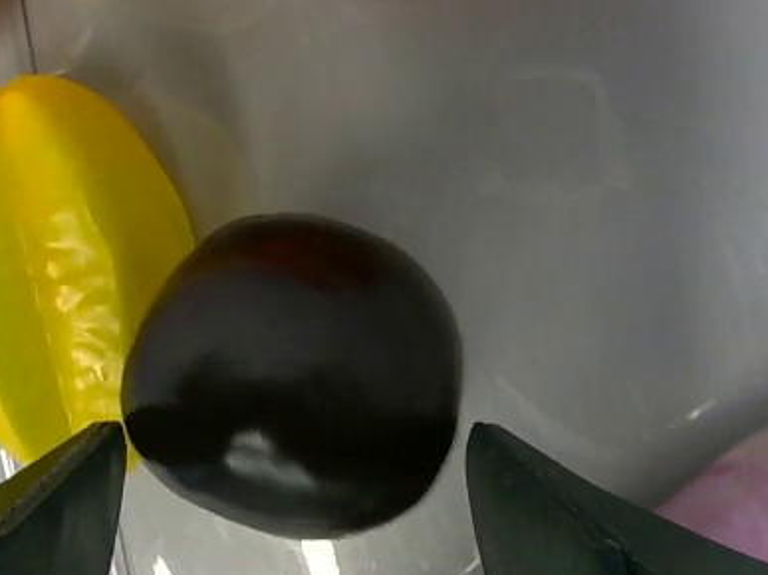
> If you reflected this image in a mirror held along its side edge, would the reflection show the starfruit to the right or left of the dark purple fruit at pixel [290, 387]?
right
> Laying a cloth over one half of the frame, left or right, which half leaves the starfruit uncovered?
right
